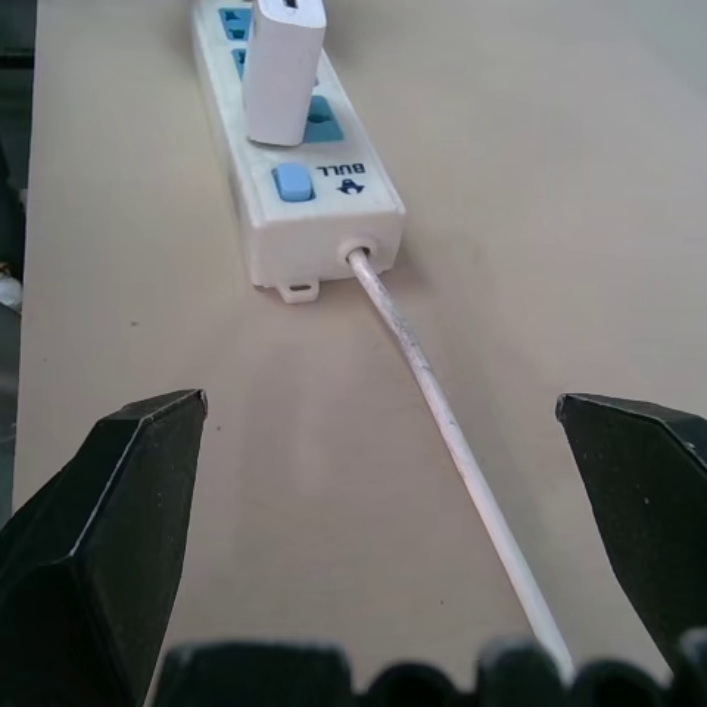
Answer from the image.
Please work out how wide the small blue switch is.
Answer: approximately 1.4 cm
